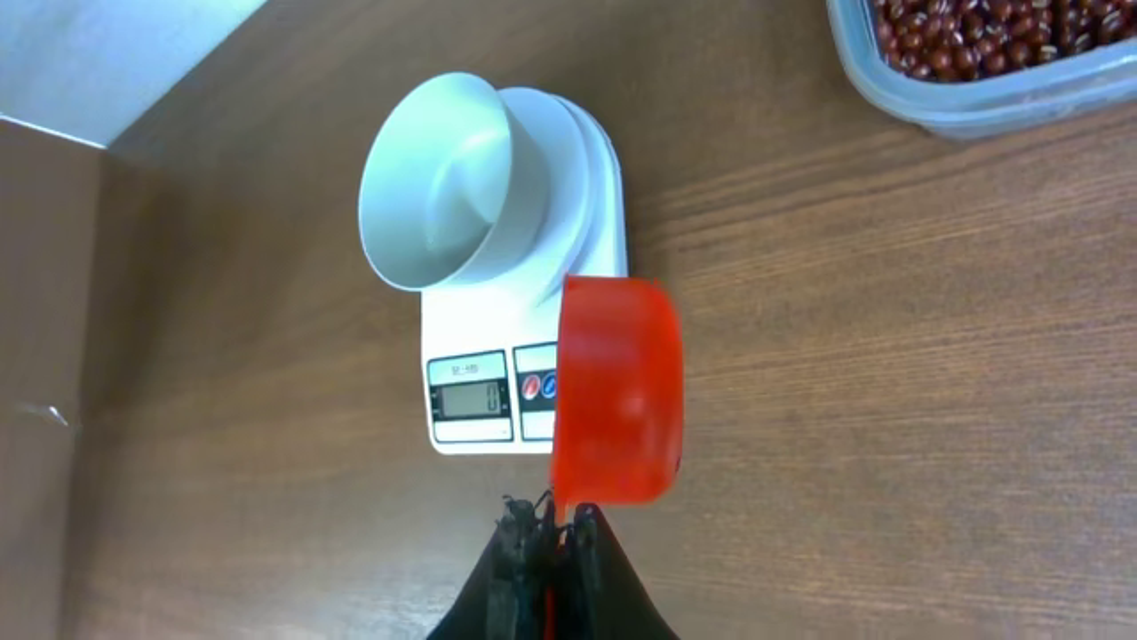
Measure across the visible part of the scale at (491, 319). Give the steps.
Physical span: about 22.2 cm
Edges: (458, 453), (589, 115)
Span in pixels = sqrt((589 - 458)^2 + (453 - 115)^2) = 362 px
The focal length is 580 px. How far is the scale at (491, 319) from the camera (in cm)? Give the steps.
Depth = focal length * physical span / span in pixels = 580 * 22.2 / 362 = 35.6 cm
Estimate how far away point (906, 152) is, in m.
0.26
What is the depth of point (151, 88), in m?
0.78
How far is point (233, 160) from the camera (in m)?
0.64
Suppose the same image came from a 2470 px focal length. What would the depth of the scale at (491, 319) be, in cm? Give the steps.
Depth = focal length * physical span / span in pixels = 2470 * 22.2 / 362 = 151.5 cm
